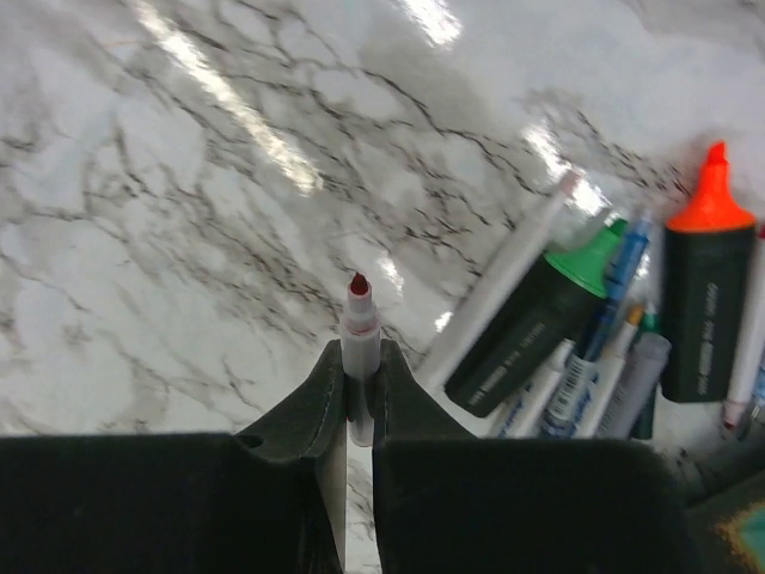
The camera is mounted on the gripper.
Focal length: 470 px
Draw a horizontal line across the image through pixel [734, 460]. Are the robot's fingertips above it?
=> yes
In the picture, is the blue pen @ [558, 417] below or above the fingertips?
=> below
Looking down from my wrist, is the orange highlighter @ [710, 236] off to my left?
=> no
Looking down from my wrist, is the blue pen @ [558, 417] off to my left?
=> no
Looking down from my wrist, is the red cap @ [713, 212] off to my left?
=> no
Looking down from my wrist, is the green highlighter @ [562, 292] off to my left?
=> no
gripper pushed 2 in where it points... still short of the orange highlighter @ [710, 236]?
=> no
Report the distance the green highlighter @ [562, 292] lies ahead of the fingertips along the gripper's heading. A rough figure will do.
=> 3 cm
